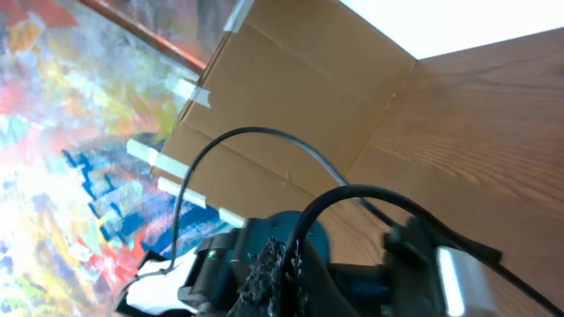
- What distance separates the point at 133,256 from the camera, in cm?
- 100.8 cm or so.
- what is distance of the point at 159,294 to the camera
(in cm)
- Close to 33.0 cm.
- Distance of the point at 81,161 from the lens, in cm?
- Depth: 91.9 cm.
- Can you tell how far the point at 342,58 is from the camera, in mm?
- 959 mm from the camera.
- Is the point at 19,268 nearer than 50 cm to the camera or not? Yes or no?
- no
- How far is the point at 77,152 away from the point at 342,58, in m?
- That's roughly 0.921 m.
